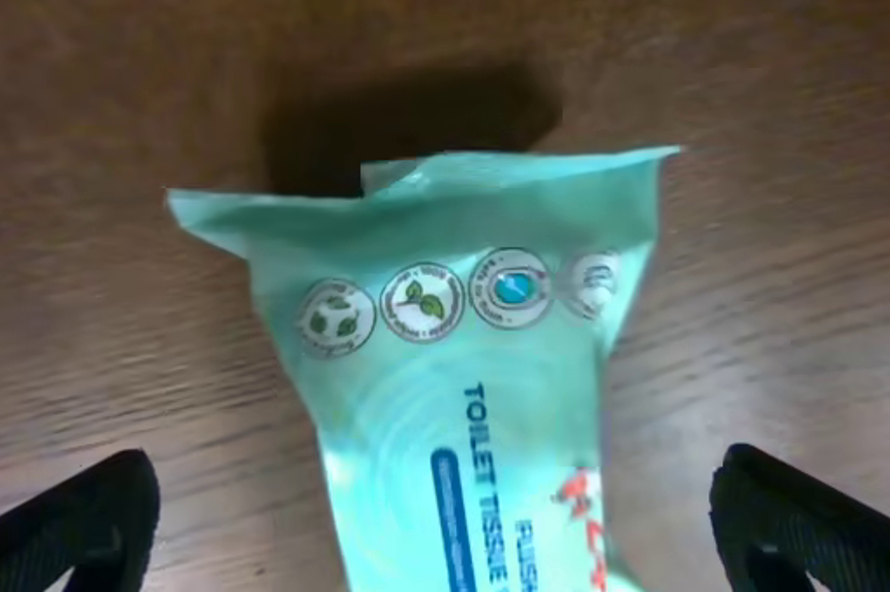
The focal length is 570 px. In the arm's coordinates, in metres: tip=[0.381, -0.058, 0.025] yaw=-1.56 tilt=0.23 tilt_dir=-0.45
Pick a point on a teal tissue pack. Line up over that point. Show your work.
Teal tissue pack: pixel (462, 383)
Where the gripper would land: (438, 463)
Offset right in the image ~ 0.004 m
Offset up in the image ~ 0.015 m
Image right, in the arm's axes = (cos(yaw), sin(yaw)) = (cos(-1.56), sin(-1.56)) = (0.011, -1.000)
Image up, in the arm's axes = (-sin(yaw), cos(yaw)) = (1.000, 0.011)
Move = offset right * image right + offset up * image up = 0.004 * (0.011, -1.000) + 0.015 * (1.000, 0.011) = (0.015, -0.004) m
Goal = tip + move = (0.381, -0.058) + (0.015, -0.004) = (0.396, -0.062) m
Length of the move = sqrt(0.015**2 + (-0.004)**2) = 0.016 m
Lined up to begin with (within 0.02 m)? 0.016 < 0.02, so yes
